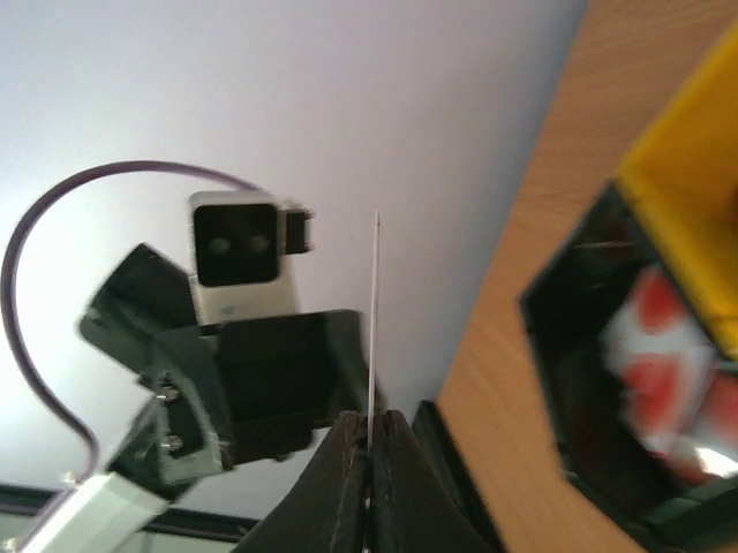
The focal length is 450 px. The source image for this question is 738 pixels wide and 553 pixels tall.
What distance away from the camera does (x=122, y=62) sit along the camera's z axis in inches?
21.28

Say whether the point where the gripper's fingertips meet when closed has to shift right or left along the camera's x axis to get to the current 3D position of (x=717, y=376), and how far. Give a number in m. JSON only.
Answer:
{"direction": "right", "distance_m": 0.188}

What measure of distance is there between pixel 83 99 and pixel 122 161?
0.269 feet

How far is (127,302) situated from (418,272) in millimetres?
453

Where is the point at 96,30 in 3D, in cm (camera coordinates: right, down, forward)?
(-32.2, -28.9, 52.7)

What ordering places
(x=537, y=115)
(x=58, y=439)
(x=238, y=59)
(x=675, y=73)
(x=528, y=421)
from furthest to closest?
(x=58, y=439) → (x=537, y=115) → (x=238, y=59) → (x=528, y=421) → (x=675, y=73)

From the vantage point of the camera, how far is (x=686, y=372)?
259mm

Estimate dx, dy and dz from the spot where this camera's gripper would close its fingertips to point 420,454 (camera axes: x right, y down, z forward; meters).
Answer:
(0.007, -0.004, -0.024)

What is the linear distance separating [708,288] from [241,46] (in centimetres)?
55.4

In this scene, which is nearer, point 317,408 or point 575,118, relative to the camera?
point 317,408

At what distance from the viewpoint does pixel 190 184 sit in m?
0.58

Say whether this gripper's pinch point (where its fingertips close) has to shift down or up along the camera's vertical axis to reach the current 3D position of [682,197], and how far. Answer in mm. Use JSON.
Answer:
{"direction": "up", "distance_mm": 76}

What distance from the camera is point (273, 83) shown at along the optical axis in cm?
57.3

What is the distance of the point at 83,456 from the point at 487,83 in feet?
2.64

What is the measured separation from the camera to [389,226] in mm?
641

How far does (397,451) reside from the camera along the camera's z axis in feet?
0.23

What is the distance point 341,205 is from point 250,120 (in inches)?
6.37

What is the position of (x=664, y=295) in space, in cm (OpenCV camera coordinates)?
(19.0, 1.4, 28.6)

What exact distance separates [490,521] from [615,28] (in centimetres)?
51.0

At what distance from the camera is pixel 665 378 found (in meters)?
0.27

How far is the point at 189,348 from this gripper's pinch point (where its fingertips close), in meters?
0.12

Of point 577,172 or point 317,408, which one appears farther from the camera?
point 577,172

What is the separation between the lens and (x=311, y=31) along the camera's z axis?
1.839 feet

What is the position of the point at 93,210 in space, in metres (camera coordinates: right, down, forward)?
(-0.352, -0.082, 0.573)

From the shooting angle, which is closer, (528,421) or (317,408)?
(317,408)

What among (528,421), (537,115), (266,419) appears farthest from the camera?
(537,115)

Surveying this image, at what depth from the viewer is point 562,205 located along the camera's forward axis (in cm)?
46.6
